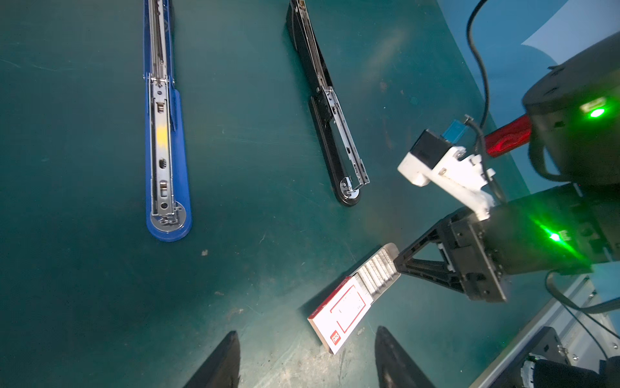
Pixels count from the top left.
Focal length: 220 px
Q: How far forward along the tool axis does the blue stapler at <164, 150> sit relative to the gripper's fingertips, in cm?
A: 12.9 centimeters
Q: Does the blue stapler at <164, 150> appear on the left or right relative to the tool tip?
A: left
